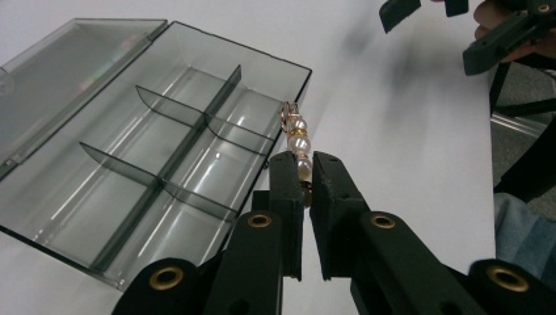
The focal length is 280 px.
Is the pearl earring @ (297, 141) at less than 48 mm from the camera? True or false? false
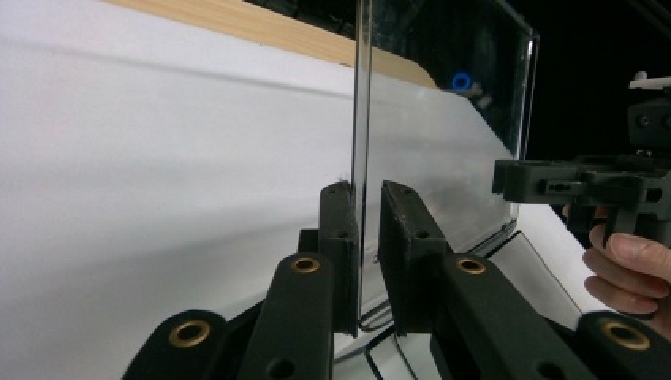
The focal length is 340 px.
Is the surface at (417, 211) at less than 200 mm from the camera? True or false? true
